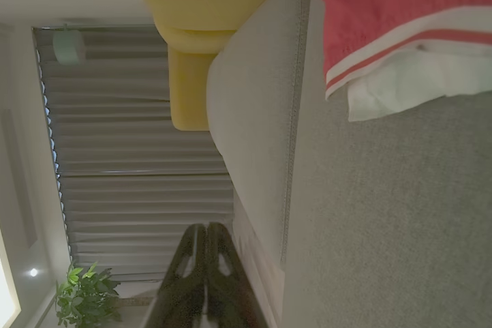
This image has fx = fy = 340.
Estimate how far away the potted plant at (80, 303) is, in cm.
347.8
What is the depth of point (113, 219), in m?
4.037
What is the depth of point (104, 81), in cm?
345.3
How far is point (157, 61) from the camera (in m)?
3.391
